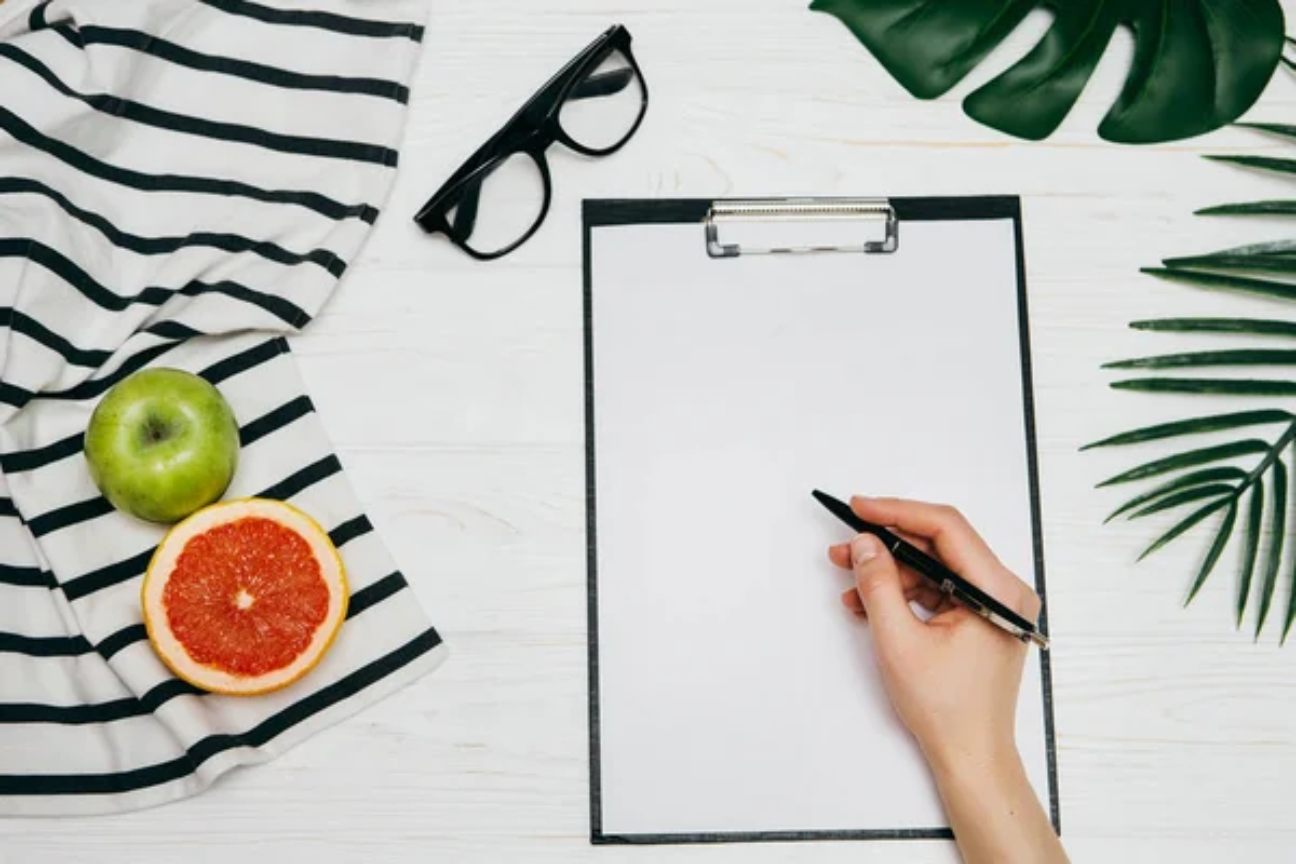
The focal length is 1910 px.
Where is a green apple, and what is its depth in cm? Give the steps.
Position in the image: (163, 446)
Opposite edges: (111, 502), (214, 387)
Size in pixels = sqrt((214 - 111)^2 + (502 - 387)^2) = 154 px
True size ≈ 7.3 cm
Distance = focal length * true size / size in pixels = 1910 * 7.3 / 154 = 90.5 cm
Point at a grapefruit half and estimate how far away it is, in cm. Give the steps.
Position in the image: (245, 597)
Opposite edges: (150, 640), (335, 551)
Size in pixels = sqrt((335 - 150)^2 + (640 - 551)^2) = 205 px
True size ≈ 9.8 cm
Distance = focal length * true size / size in pixels = 1910 * 9.8 / 205 = 91.3 cm
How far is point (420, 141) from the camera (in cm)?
98.4
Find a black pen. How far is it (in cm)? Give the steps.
Position in the image: (940, 575)
Opposite edges: (815, 493), (1046, 646)
Size in pixels = sqrt((1046 - 815)^2 + (646 - 493)^2) = 277 px
True size ≈ 12.9 cm
Distance = focal length * true size / size in pixels = 1910 * 12.9 / 277 = 88.9 cm
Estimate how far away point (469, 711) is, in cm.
94.1
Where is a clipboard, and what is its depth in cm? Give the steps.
Position in the image: (739, 521)
Opposite edges: (733, 839), (837, 204)
Size in pixels = sqrt((837 - 733)^2 + (839 - 204)^2) = 643 px
True size ≈ 32.2 cm
Distance = focal length * true size / size in pixels = 1910 * 32.2 / 643 = 95.6 cm
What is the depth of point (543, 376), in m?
0.96
